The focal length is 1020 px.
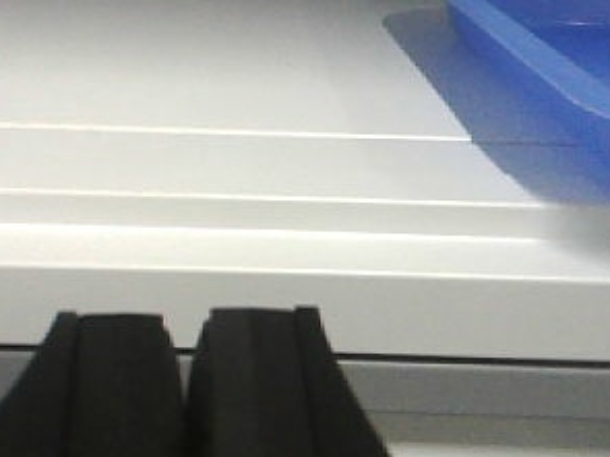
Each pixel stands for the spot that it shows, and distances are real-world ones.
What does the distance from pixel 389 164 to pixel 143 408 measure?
0.763 feet

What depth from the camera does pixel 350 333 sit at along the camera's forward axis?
10.83 inches

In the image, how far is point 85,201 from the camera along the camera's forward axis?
0.282 m

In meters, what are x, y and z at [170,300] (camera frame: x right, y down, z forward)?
(-0.035, 0.019, 0.267)

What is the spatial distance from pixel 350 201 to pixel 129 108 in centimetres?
10.5

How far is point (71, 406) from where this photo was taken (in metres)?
0.096

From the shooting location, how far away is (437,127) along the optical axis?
35.6cm

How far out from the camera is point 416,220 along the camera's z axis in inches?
11.47

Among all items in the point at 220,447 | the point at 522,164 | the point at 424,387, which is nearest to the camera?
the point at 220,447

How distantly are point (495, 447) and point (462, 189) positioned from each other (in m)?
0.073

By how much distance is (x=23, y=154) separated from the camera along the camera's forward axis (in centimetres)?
30.9

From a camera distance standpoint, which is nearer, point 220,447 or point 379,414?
point 220,447

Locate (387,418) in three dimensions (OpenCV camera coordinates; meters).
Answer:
(0.022, 0.052, 0.295)

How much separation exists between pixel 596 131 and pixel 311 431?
0.213 metres

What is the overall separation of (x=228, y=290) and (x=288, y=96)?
0.130 m

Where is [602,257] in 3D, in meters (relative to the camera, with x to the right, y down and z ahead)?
(0.079, 0.007, 0.287)

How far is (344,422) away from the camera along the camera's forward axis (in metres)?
0.097

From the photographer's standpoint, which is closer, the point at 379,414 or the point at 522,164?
the point at 379,414

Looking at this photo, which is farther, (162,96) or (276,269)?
(162,96)

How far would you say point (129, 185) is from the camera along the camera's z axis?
294 mm

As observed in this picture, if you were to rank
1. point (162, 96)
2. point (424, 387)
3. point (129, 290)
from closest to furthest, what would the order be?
point (129, 290), point (424, 387), point (162, 96)

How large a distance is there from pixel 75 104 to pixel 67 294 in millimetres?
114

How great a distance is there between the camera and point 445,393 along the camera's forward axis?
0.289 meters
